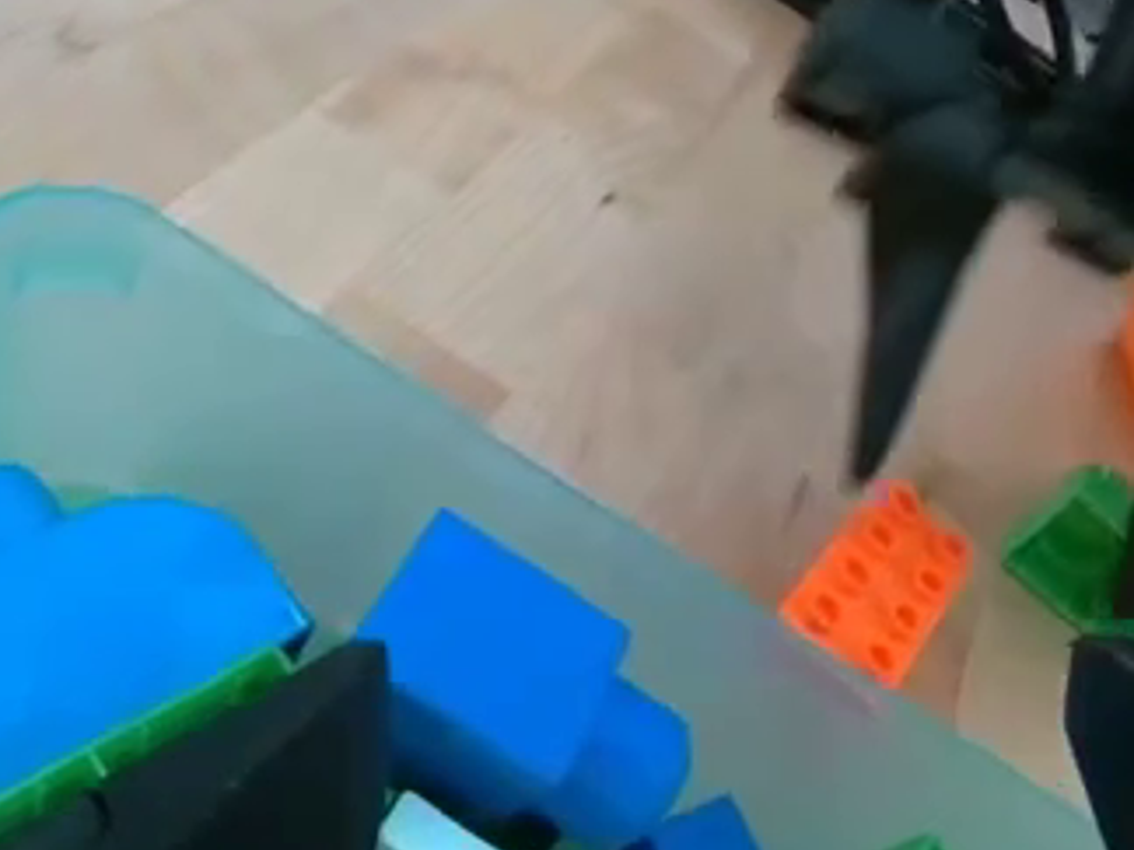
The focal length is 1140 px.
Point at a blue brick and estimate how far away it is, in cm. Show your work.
Pixel: (526, 732)
Edge pixels: (373, 605), (670, 803)
Size in the image = sqrt((670 - 373)**2 + (803 - 605)**2) = 357 px
Physical size ~ 6.0 cm
Depth = focal length * physical size / size in the image = 1140 * 6.0 / 357 = 19.2 cm
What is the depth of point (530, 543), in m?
0.197
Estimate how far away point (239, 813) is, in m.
0.075
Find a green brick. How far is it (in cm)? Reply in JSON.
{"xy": [1065, 547], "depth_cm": 32.2}
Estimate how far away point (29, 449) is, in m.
0.201
